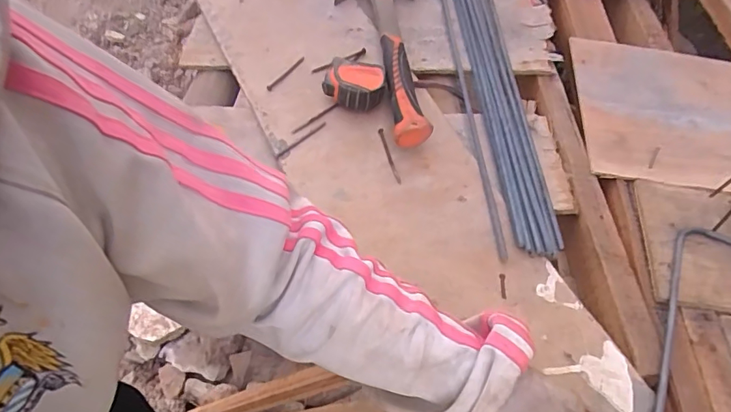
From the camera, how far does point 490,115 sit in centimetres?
59.0

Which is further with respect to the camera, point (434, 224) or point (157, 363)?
point (157, 363)

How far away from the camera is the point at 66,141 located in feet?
0.706

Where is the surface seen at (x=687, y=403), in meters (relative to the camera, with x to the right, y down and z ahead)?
(0.283, 0.173, 0.424)

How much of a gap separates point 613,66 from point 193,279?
628 mm

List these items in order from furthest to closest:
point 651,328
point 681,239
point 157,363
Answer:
point 157,363
point 681,239
point 651,328

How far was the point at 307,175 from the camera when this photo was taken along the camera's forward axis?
0.520 metres

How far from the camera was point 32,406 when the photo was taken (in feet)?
0.865

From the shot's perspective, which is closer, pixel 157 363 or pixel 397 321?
pixel 397 321

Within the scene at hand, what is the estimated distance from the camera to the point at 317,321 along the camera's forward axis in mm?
348

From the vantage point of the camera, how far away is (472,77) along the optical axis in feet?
2.068

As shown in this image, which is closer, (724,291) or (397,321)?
(397,321)

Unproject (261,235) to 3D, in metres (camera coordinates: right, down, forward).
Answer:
(-0.069, 0.019, 0.320)

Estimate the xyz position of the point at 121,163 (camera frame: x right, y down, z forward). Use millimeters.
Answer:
(-121, -21, 240)

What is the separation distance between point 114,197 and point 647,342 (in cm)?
45.6

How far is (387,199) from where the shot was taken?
1.680 feet

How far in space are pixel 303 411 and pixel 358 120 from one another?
810 mm

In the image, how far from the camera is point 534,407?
316 millimetres

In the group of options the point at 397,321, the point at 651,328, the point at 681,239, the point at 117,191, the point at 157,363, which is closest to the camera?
the point at 117,191

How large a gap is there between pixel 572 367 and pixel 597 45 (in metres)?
0.479

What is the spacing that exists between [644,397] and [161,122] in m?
0.440

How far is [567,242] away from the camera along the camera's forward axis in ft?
1.749

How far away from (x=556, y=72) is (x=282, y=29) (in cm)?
37.5
